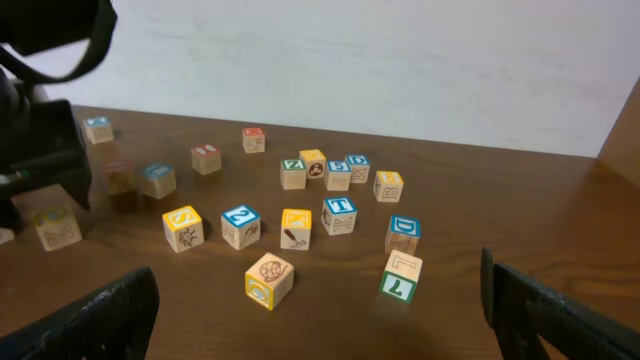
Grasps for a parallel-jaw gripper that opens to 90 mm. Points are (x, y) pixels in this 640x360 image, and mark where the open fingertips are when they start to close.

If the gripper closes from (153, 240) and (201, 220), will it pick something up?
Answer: Yes

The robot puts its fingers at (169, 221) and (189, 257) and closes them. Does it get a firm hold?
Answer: Yes

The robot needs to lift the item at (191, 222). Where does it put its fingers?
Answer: [[157, 246], [208, 227]]

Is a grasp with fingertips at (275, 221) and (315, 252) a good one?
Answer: Yes

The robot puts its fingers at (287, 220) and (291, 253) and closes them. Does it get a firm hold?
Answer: Yes

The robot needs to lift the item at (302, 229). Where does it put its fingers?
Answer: [[271, 234], [318, 237]]

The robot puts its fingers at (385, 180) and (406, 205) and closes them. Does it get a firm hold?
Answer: Yes

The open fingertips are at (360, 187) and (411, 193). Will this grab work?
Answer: Yes

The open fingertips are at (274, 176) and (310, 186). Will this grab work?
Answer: Yes

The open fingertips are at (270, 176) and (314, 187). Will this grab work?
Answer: Yes

